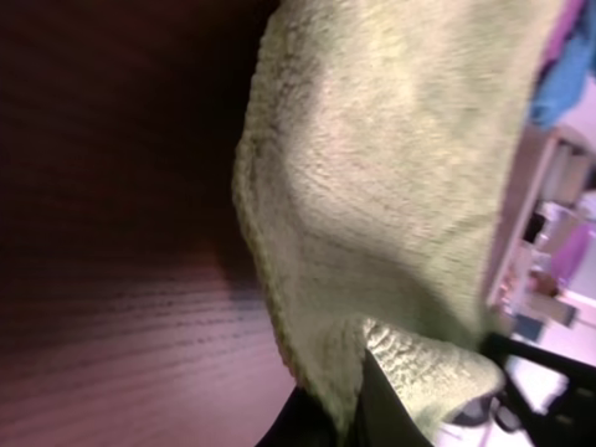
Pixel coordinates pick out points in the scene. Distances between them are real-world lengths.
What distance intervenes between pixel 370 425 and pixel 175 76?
0.073 m

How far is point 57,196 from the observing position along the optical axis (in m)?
0.073

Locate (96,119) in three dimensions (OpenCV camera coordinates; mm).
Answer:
(-35, -18, 74)

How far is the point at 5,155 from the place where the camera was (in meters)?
0.065

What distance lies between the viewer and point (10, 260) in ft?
0.233

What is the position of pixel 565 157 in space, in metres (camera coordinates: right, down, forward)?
(0.798, -0.199, 1.127)

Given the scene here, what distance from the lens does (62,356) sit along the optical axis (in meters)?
0.085

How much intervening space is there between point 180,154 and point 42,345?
4.6 cm

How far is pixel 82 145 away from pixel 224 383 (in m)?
0.093

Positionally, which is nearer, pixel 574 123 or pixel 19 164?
pixel 19 164

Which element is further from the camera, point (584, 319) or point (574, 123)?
point (584, 319)

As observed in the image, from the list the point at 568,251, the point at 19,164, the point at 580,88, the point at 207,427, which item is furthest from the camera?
the point at 568,251

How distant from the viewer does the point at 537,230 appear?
119.0 cm

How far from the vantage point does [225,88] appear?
9.4cm

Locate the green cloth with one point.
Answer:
(395,186)

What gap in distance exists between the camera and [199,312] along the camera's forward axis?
114 mm

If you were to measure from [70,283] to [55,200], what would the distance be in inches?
0.68

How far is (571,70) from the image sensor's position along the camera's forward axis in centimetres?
37.2
